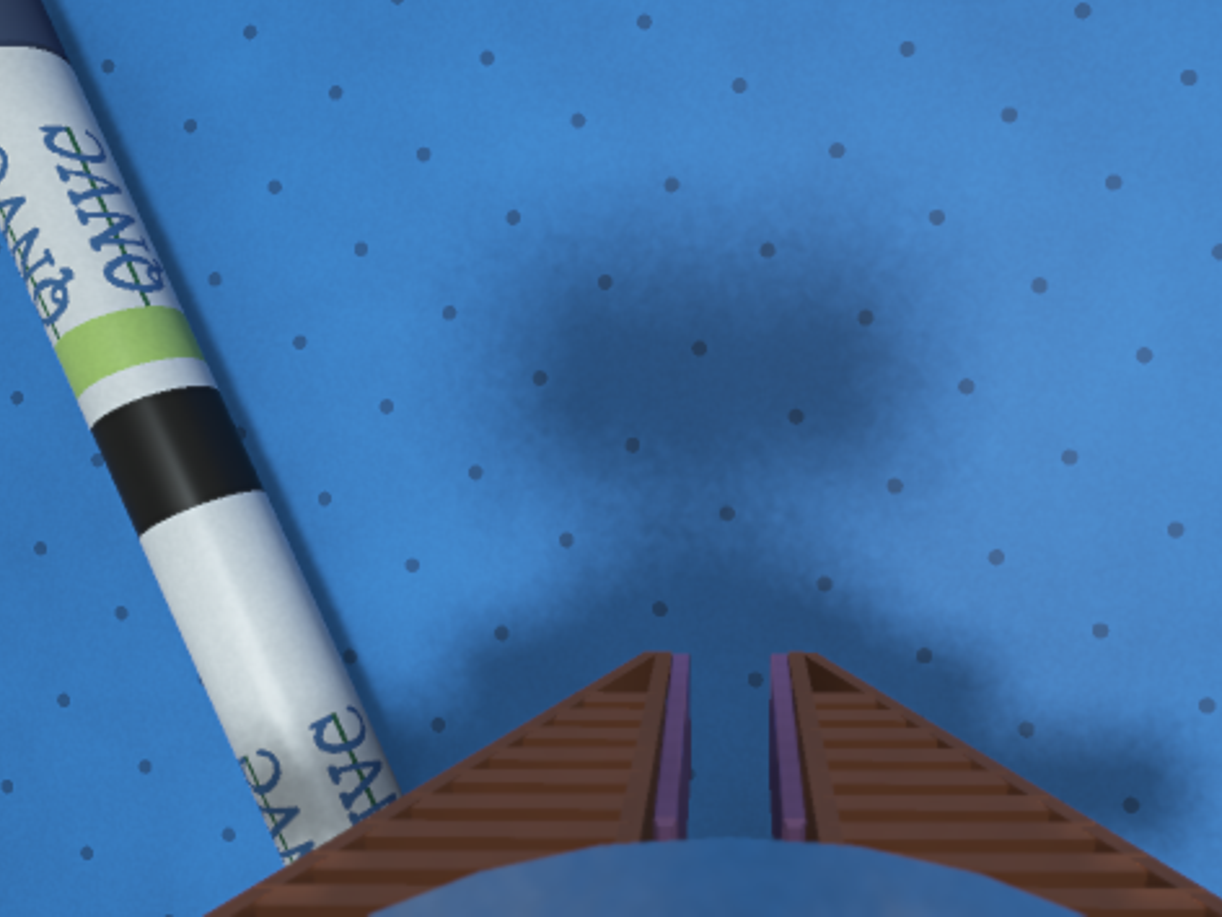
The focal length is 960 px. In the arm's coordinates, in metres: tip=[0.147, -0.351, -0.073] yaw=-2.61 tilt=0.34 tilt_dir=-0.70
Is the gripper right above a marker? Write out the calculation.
Marker: at (154, 413)
Where the gripper would land: (748, 669)
Gap right in the picture ≈ -0.074 m
Gap up in the picture ≈ 0.033 m
Picture right, in the arm's axes = (cos(yaw), sin(yaw)) = (cos(-2.61), sin(-2.61)) = (-0.862, -0.507)
Picture up, in the arm's axes = (-sin(yaw), cos(yaw)) = (0.507, -0.862)
Move = gap right · picture right + gap up · picture up = -0.074 · (-0.862, -0.507) + 0.033 · (0.507, -0.862) = (0.081, 0.009) m
Goal = tip + move = (0.147, -0.351) + (0.081, 0.009) = (0.228, -0.342) m
Length of the move = √(0.081² + 0.009²) = 0.081 m
Lined up (within 0.02 m)? 0.081 ≥ 0.02, so no
